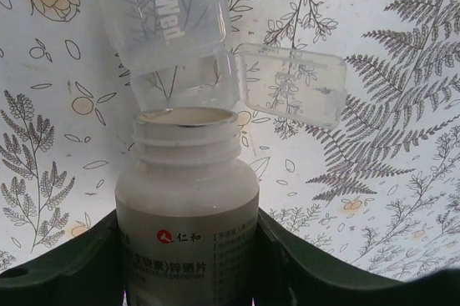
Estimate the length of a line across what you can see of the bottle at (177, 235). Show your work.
Real span ≈ 4.4 cm
Opposite edges: (121, 235), (253, 235)
Span in the image = 253 − 121 = 132 px
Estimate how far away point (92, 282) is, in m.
0.086
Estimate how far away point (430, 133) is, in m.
0.199
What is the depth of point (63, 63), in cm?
13.3
